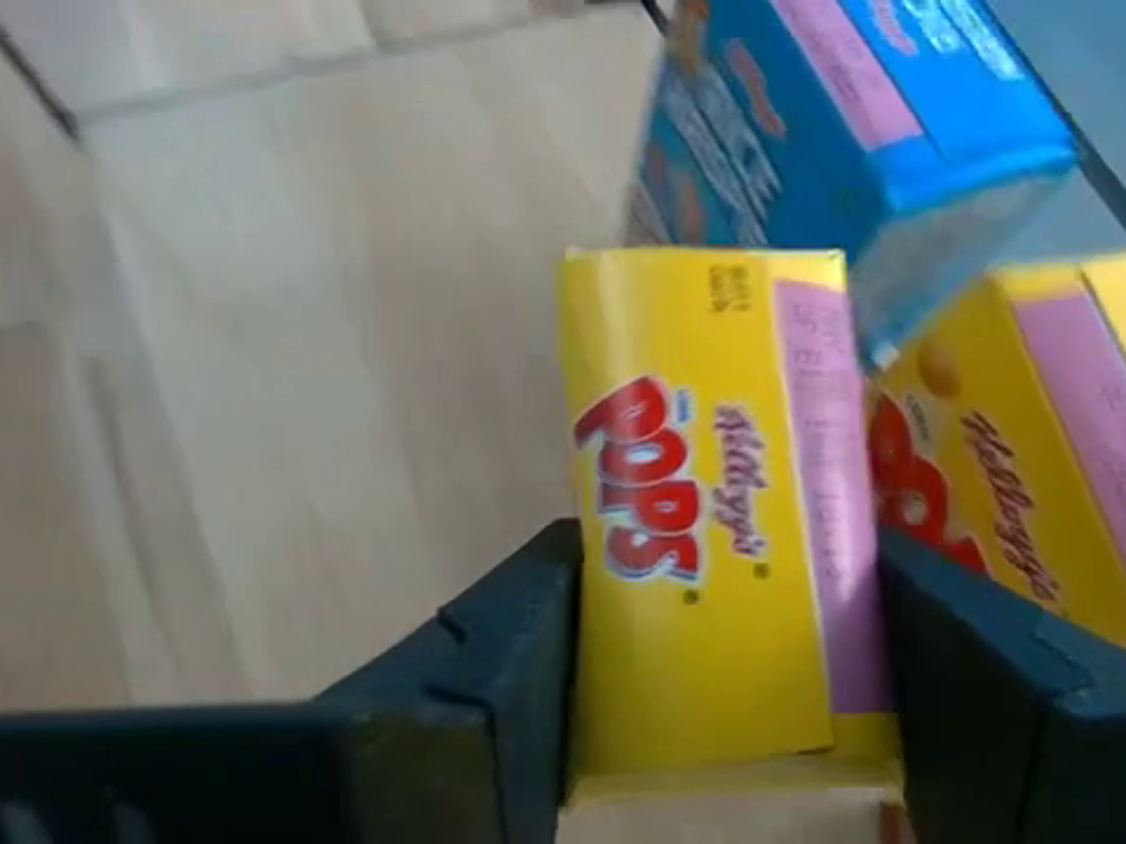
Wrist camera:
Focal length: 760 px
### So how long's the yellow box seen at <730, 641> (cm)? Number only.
6.6

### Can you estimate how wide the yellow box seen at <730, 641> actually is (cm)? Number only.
3.6

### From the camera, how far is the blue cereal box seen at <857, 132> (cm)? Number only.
12.3

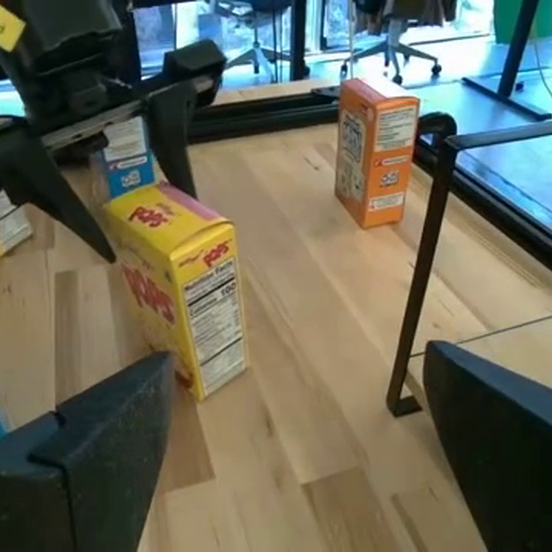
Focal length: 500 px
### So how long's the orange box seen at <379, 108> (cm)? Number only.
13.0

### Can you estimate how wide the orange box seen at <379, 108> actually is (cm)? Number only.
7.1

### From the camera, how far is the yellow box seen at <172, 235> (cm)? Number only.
26.4

